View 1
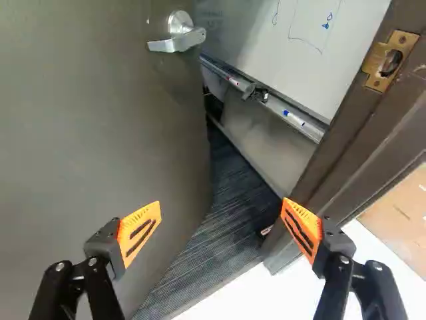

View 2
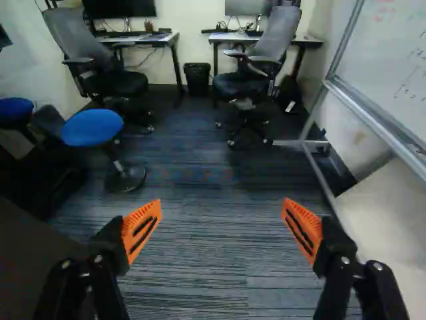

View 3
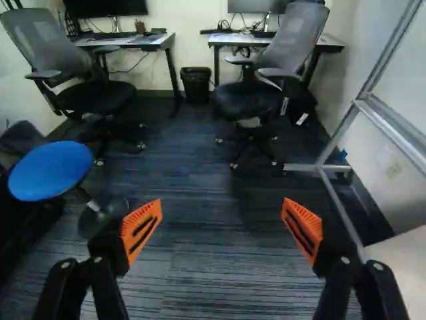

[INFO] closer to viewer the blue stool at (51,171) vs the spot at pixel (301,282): blue stool at (51,171)
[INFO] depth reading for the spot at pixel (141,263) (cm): 91.1
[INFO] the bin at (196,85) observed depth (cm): 195.7
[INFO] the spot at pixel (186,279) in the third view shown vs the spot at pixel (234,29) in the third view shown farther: spot at pixel (234,29) in the third view shown
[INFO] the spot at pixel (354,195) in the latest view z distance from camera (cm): 122.2
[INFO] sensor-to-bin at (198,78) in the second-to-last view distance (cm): 221.5
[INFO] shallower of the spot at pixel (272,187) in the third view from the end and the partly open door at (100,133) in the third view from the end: partly open door at (100,133) in the third view from the end
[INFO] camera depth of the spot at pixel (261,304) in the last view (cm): 79.5
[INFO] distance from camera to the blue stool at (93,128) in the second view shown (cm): 89.7
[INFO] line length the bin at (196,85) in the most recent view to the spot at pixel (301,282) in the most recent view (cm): 210.4
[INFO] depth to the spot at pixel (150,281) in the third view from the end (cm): 75.3
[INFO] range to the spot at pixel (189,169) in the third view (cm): 139.1
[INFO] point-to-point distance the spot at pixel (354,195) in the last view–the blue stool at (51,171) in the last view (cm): 186.5
